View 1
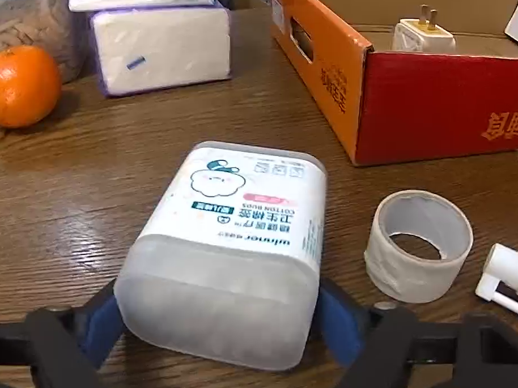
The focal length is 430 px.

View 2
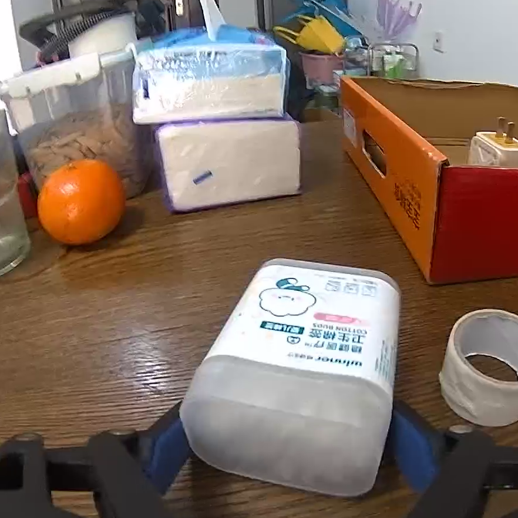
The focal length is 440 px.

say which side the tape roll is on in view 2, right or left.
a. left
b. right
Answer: b
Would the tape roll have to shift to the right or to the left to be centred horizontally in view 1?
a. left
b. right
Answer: a
